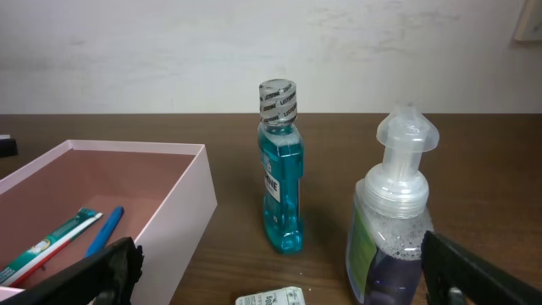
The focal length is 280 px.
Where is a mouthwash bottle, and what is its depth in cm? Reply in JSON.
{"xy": [279, 136], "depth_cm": 23.1}
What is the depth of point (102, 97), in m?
0.680
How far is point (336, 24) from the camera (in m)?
0.521
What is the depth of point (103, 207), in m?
0.373
